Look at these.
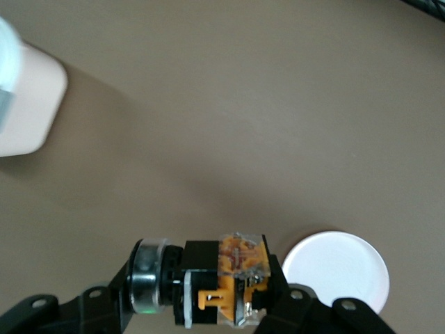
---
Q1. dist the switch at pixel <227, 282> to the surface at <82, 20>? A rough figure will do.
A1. Roughly 0.58 metres

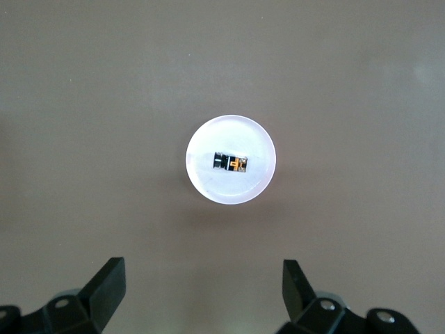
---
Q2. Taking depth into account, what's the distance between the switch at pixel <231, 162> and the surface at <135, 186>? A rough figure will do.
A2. Roughly 0.21 metres

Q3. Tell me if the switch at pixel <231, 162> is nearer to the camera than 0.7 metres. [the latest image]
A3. Yes

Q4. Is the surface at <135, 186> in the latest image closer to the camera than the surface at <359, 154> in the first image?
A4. No

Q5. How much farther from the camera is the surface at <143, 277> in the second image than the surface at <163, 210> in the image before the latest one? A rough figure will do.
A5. 0.09 metres

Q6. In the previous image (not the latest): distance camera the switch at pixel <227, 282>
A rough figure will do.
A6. Roughly 0.11 metres

